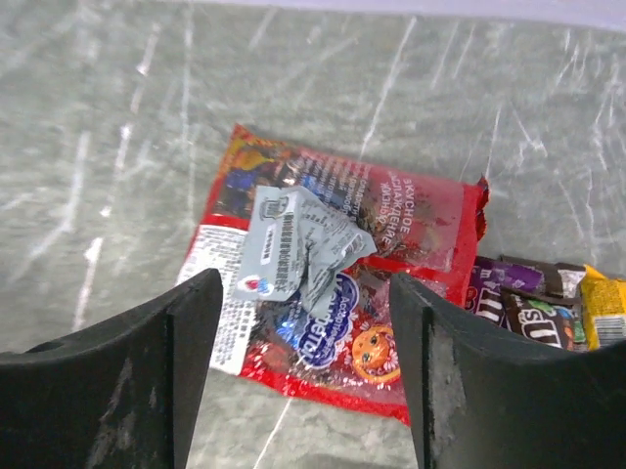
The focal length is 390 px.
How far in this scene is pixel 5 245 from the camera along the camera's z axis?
34.0 cm

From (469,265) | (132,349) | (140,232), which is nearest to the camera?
(132,349)

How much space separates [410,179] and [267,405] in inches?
8.19

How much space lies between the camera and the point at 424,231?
0.896ft

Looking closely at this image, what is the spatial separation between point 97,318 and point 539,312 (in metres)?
0.348

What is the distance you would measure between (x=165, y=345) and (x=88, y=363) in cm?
3.2

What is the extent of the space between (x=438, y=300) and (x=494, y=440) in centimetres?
4.6

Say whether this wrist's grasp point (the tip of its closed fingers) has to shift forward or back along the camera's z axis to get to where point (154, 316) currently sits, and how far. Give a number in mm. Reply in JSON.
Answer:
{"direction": "back", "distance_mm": 55}

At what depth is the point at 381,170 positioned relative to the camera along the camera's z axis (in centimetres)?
29.6

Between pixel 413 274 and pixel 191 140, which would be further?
pixel 191 140

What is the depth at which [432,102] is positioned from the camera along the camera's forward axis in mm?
378

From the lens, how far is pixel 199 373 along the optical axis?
0.121m

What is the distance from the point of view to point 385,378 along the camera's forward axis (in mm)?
250

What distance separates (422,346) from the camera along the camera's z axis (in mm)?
103

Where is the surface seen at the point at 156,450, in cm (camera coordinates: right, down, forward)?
(-3.9, 5.2, 9.0)

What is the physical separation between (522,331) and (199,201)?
0.284 m

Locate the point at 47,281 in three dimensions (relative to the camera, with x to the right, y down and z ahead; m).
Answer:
(-0.237, 0.044, 0.330)

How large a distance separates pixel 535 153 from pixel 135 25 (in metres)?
0.430

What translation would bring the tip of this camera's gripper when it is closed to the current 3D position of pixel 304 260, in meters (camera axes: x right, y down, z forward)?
(-0.007, 0.001, 0.094)

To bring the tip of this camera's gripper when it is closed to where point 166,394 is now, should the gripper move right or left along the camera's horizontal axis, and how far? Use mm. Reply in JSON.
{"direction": "left", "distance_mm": 35}

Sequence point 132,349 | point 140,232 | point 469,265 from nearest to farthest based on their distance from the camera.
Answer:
1. point 132,349
2. point 469,265
3. point 140,232

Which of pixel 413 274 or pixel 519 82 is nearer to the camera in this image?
pixel 413 274

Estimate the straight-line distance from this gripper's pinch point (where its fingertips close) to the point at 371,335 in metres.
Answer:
0.130

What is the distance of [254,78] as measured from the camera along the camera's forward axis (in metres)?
0.387

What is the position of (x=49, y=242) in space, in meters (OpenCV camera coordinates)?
(-0.242, 0.010, 0.340)

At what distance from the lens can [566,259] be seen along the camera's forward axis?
1.090ft

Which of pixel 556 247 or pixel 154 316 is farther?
pixel 556 247
